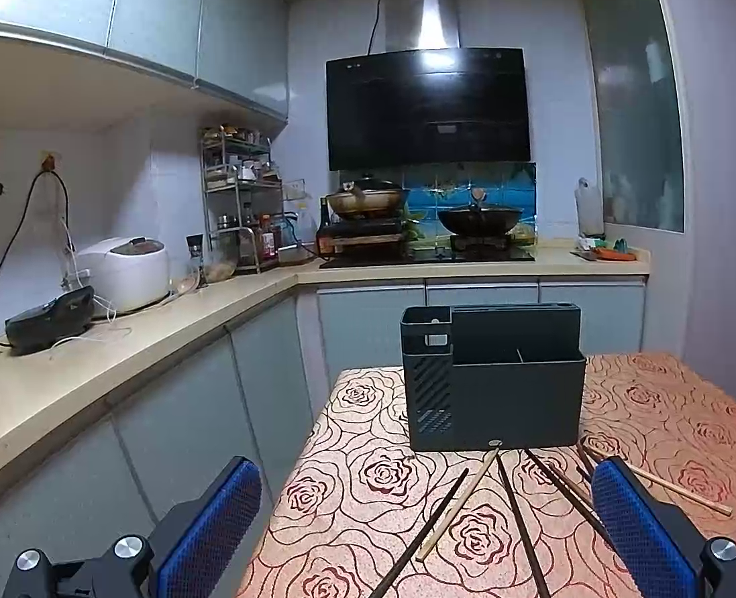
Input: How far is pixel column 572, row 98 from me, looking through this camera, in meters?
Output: About 1.562 m.
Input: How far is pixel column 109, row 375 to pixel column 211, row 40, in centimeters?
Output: About 117.4 cm.
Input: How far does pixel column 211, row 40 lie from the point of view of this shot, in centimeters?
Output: About 115.5 cm.
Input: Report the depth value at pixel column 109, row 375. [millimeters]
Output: About 573 mm.
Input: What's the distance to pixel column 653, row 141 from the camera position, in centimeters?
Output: About 103.3 cm.
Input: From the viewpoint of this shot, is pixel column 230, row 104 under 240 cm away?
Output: Yes.
